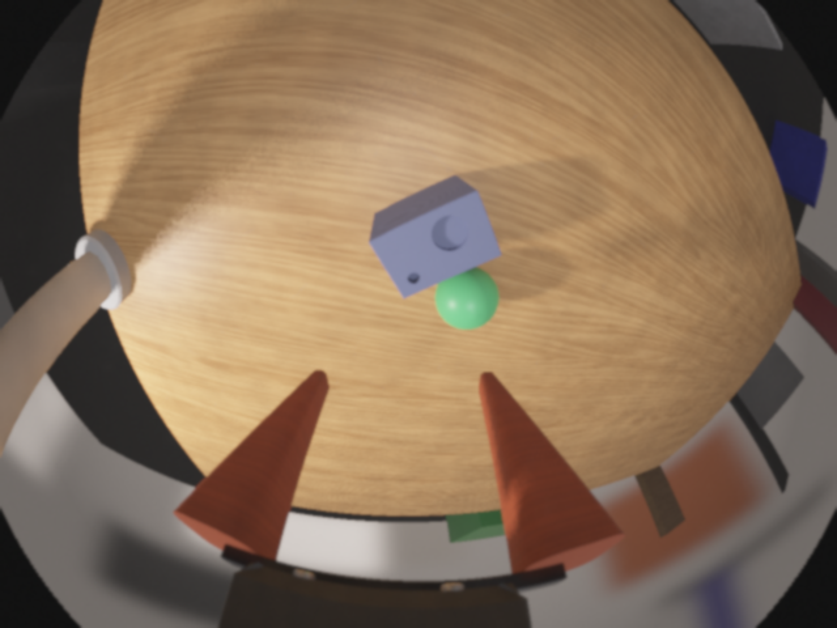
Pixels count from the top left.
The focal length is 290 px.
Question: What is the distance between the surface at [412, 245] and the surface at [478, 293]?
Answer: 6 cm

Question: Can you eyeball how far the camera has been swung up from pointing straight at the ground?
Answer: 36 deg

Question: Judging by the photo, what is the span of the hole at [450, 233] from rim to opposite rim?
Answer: 2 cm

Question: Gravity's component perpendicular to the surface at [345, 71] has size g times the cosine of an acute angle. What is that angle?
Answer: 0 deg

